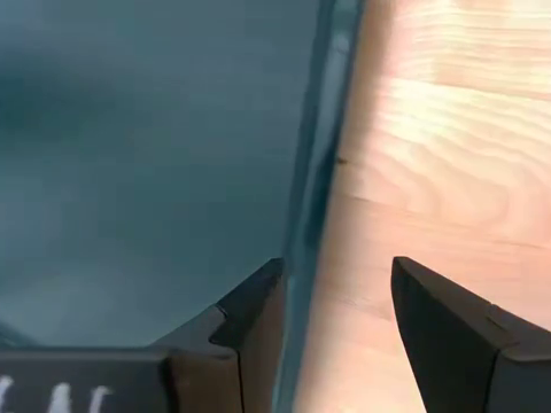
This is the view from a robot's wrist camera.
**Question:** Please compute the straight-line distance between the surface at (513, 337) and the surface at (160, 123). Report lengths in centimeters. Roughly is fine.
**Answer:** 17

**Question:** Compute the depth of the surface at (307, 274) in camera coordinates. Report lengths in centimeters. Roughly is fine.
**Answer:** 16

**Question:** Estimate the true distance between the surface at (68, 46) and the surface at (37, 200). Report lengths in centimeters. Roughly is fine.
**Answer:** 10

**Question:** In this picture, how far from the camera is the surface at (498, 38) (centimeters)? Roughly is fine.
**Answer:** 11

**Question:** Which is farther away in this picture, the surface at (37, 200) or the surface at (513, 337)?
**Answer:** surface at (37, 200)

